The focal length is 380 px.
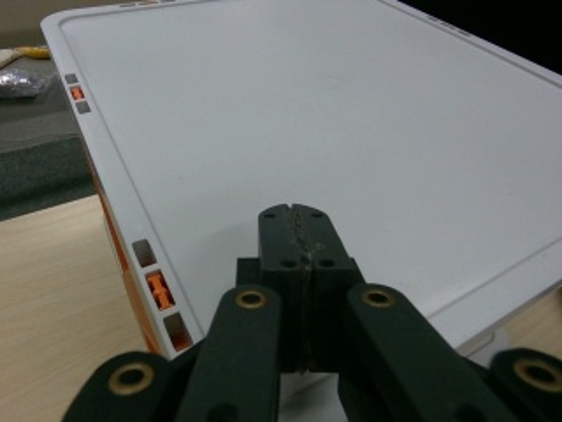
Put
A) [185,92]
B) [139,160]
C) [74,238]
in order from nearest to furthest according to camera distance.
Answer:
[139,160] < [185,92] < [74,238]

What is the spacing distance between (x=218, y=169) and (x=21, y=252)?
0.252 m

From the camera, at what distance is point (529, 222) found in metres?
0.134

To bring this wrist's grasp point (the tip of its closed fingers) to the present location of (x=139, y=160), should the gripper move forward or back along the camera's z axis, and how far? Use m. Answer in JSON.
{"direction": "forward", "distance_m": 0.022}

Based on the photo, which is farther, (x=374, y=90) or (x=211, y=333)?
(x=374, y=90)

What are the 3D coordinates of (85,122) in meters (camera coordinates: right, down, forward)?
(-0.077, -0.035, 0.145)

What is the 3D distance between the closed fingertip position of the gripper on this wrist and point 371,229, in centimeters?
2.3

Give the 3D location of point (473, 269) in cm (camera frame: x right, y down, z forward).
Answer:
(5.7, 1.8, 11.7)

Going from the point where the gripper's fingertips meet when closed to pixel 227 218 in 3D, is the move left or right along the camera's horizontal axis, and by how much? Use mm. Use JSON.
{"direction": "left", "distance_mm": 20}

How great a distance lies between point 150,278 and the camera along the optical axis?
100mm

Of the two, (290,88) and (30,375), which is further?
(30,375)

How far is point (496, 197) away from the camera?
0.141 metres

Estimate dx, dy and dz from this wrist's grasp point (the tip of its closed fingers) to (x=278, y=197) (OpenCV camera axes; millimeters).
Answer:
(-5, -11, 3)

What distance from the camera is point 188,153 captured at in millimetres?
142

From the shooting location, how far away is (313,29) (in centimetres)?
23.6

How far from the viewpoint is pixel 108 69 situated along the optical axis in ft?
0.588

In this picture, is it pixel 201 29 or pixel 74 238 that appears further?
pixel 74 238

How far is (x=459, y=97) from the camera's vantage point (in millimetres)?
192

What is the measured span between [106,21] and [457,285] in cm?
23.0

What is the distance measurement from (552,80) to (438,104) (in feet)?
0.266

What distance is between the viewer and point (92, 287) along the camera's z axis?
285 millimetres

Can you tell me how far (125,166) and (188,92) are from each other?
5.7 cm

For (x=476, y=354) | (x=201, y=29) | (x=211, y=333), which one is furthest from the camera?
(x=476, y=354)

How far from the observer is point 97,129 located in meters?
0.143

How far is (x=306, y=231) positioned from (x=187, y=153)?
0.072 meters

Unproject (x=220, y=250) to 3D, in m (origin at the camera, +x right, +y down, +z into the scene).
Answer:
(-0.016, 0.010, 0.100)

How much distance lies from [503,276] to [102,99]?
6.49 inches
